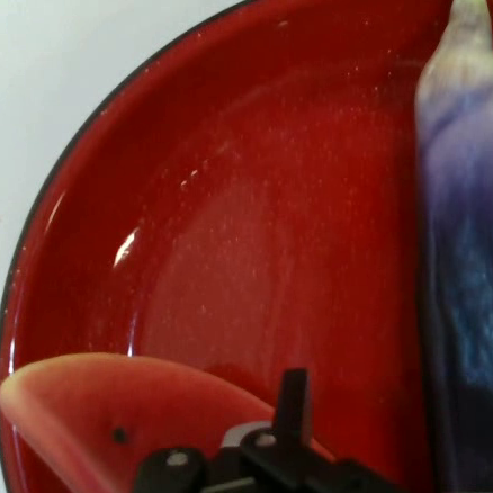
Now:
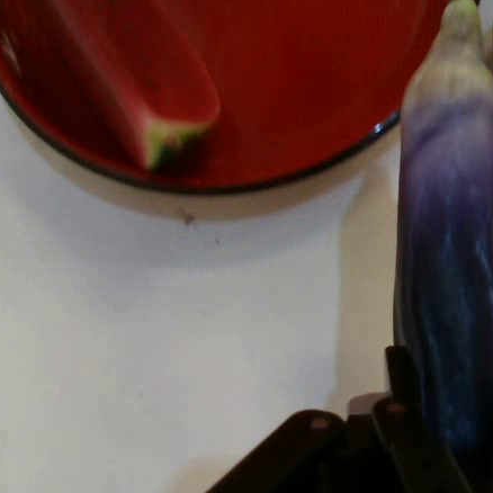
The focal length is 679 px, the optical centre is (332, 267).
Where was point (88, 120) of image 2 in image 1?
out of view
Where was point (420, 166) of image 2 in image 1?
moved
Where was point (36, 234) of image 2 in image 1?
out of view
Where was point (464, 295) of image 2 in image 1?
moved
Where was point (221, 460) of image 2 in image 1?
out of view
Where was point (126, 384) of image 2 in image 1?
out of view
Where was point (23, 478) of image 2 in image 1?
out of view
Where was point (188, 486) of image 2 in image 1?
out of view
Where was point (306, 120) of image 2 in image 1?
out of view
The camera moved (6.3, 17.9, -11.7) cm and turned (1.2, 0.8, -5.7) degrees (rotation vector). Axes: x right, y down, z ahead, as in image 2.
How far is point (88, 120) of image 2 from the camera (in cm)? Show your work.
In image 1: out of view, so can't triangulate
Depth ~ 32.5 cm
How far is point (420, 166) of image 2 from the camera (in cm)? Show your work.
In image 1: it moved, so can't triangulate
Depth ~ 17.5 cm
